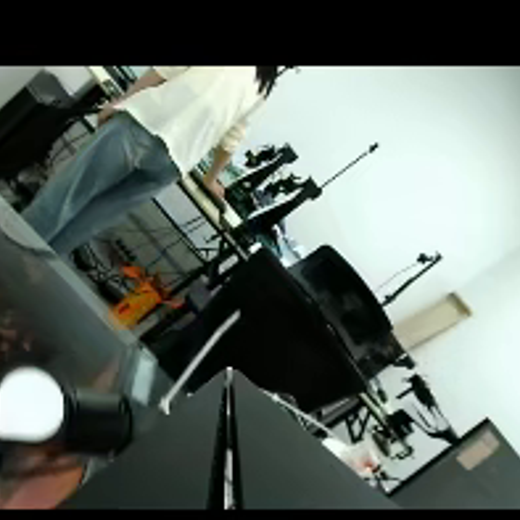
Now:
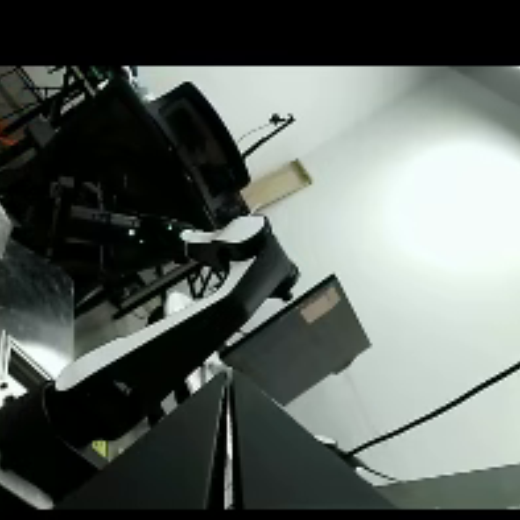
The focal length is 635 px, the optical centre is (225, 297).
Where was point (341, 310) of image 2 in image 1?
[504, 455]
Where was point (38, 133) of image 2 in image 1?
[196, 298]
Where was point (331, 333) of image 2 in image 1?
[496, 480]
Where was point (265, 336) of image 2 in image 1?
[422, 484]
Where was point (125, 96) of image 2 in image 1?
[268, 262]
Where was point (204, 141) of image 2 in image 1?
[344, 295]
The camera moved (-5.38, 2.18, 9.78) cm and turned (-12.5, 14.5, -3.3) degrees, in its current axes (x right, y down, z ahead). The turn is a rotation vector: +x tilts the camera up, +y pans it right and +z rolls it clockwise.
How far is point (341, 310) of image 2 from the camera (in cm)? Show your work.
Same point in image 1: (504, 455)
Lens distortion: small
Corrected for the turn = (504, 455) rotated by (12.5, -14.5, 3.3) degrees = (318, 317)
Disparity in x = 318 − 341 = -23 px
Pixels from centre = 318 − 225 = 93 px
Depth = (focal length × move right − pixels from centre × move ahead) / disparity = (635 × (-5.38) − 93 × 9.78) / (-23) = (-3416.3 − 909.54) / (-23) = -4325.84 / (-23) = 188.1 cm
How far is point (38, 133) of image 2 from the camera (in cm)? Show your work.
Same point in image 1: (196, 298)
Lens distortion: small
Corrected for the turn = (196, 298) rotated by (12.5, -14.5, 3.3) degrees = (30, 147)
Disparity in y = 147 − 133 = 14 px
Pixels from centre = 147 − 297 = -150 px
Depth = (focal length × move down − pixels from centre × move ahead) / disparity = (635 × 2.18 − (-150) × 9.78) / 14 = (1384.3 − (-1467)) / 14 = 2851.3 / 14 = 203.7 cm
